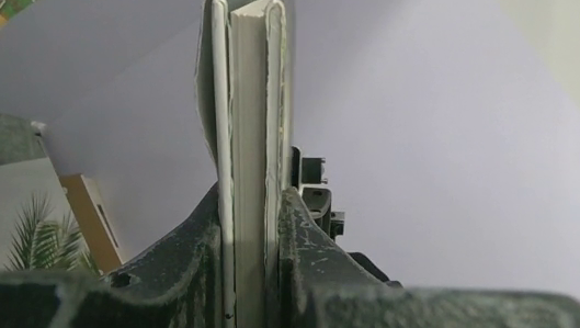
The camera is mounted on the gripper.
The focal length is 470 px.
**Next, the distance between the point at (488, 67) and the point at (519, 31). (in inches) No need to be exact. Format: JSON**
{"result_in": 3}

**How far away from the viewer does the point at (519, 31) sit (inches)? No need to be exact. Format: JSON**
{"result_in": 31}

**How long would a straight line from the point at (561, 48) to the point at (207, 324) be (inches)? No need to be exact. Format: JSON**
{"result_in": 36}

